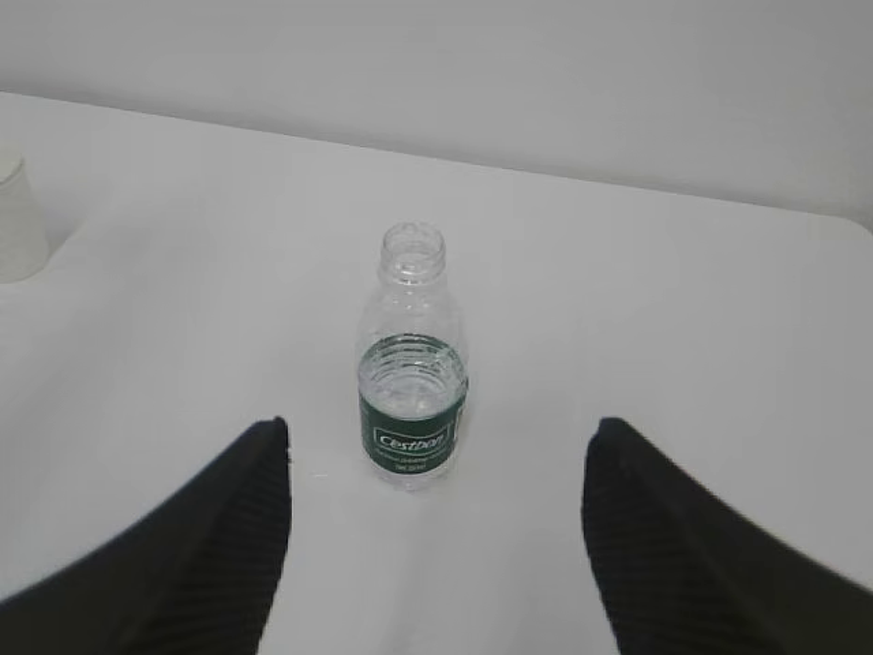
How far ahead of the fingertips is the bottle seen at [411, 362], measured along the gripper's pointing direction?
8 inches
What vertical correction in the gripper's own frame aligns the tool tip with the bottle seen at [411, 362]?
down: 4 inches
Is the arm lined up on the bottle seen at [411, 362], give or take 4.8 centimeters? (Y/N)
N
